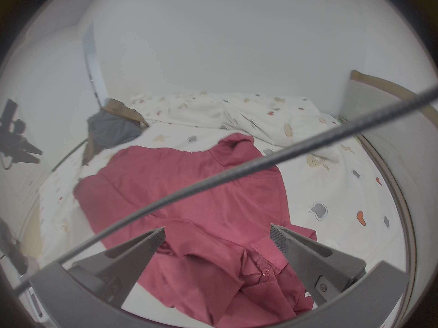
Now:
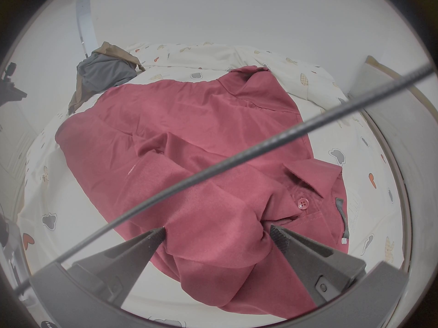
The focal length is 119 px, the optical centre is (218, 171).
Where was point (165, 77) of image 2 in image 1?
[166, 140]
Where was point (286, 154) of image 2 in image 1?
[260, 228]
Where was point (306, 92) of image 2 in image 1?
[291, 142]
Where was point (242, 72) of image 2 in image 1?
[228, 142]
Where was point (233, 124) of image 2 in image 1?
[219, 203]
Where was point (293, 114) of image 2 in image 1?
[274, 178]
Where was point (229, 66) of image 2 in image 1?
[221, 124]
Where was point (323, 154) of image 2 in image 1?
[301, 215]
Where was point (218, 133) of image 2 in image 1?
[207, 215]
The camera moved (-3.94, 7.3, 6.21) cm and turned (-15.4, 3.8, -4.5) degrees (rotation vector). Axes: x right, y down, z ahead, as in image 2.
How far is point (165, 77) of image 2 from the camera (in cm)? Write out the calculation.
Match in image 1: (166, 140)
Lens distortion: too large to triangulate
Estimated depth ~ 35.0 cm
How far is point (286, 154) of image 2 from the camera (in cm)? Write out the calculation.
Match in image 1: (260, 228)
Lens distortion: too large to triangulate
Estimated depth ~ 14.7 cm
